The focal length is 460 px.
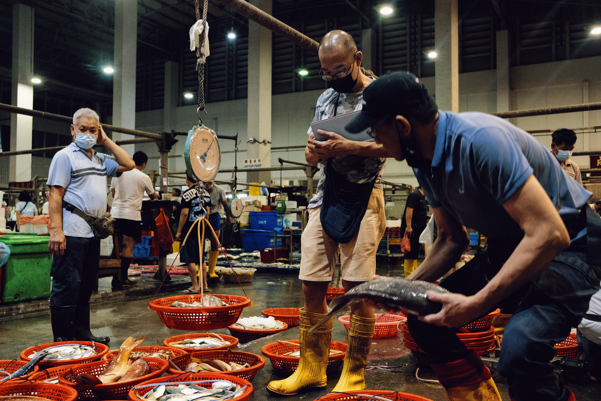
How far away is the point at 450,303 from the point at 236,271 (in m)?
6.68

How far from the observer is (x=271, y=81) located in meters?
21.0

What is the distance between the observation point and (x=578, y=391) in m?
2.48

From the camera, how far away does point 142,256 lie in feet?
36.0

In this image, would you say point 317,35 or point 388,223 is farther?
point 317,35

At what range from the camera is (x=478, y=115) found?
4.80ft

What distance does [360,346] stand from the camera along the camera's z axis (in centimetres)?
235

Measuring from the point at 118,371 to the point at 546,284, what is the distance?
2041 millimetres

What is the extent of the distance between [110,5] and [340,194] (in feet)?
64.4

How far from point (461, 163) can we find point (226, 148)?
21.9 metres

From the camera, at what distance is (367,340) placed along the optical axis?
2367 millimetres

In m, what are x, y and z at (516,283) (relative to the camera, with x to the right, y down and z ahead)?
(0.60, 0.23, 1.28)

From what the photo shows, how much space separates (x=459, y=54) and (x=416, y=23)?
7.06 feet

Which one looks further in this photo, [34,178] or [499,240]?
[34,178]

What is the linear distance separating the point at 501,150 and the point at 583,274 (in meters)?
0.50

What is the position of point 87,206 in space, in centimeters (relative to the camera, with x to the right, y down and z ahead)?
(-158, 5, 345)

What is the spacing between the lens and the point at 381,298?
4.67ft

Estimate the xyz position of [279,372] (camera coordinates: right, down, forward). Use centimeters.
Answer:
(-13, 103, 279)

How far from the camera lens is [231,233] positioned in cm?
1184

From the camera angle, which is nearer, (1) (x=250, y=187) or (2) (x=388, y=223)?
(2) (x=388, y=223)

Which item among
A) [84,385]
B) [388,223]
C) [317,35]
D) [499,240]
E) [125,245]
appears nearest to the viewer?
[499,240]

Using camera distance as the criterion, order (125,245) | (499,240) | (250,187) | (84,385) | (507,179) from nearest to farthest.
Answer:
(507,179) < (499,240) < (84,385) < (125,245) < (250,187)

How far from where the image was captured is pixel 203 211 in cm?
328
